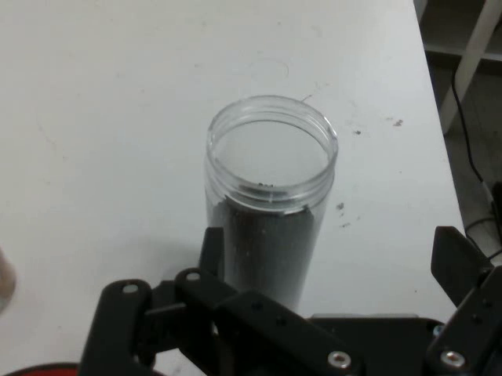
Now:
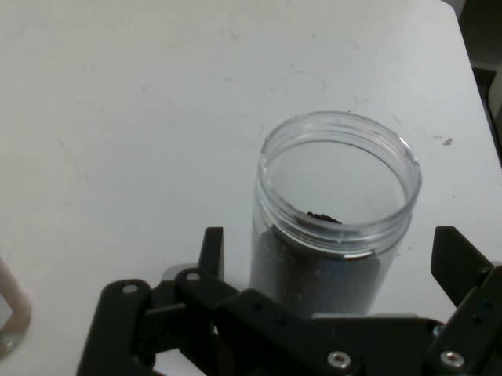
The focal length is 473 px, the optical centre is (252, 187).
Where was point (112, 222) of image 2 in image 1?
[89, 198]
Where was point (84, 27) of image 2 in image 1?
[59, 16]
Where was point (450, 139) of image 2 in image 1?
[401, 121]
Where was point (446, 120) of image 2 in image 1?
[398, 103]
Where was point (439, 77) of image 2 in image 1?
[394, 63]
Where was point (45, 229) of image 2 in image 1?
[27, 205]
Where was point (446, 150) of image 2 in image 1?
[396, 131]
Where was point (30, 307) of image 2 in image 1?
[15, 274]
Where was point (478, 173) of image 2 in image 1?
[423, 151]
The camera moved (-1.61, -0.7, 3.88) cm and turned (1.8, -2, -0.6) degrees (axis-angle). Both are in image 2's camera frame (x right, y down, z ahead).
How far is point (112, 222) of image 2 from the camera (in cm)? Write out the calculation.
In image 1: (89, 198)
Lens distortion: small
Corrected for the turn = (89, 198) rotated by (-1.8, 2, 0.6) degrees = (107, 211)
Shift in y = 211 - 222 = -11 px
Pixels from centre = 211 - 187 = 24 px
Depth = (focal length * move down - pixels from centre * move ahead) / shift = (473 * (-0.7) - 24 * 3.88) / (-11) = (-331.1 - 93.12) / (-11) = -424.22 / (-11) = 38.6 cm
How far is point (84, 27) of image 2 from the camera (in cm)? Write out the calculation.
In image 1: (59, 16)
Lens distortion: small
Corrected for the turn = (59, 16) rotated by (-1.8, 2, 0.6) degrees = (82, 33)
Shift in y = 33 - 27 = 6 px, too small to triangulate
Depth ~ 55.7 cm
